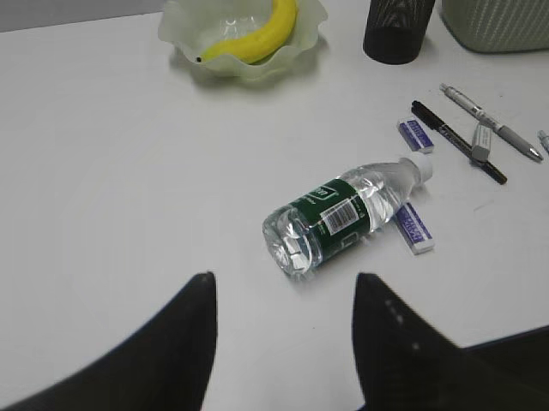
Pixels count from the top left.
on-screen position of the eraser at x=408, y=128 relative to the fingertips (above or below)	Above.
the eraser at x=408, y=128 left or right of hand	Right.
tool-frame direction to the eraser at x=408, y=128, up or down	Down.
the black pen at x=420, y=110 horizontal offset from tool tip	Right 167 millimeters.
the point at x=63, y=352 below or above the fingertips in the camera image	Below.
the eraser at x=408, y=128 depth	476 millimeters.
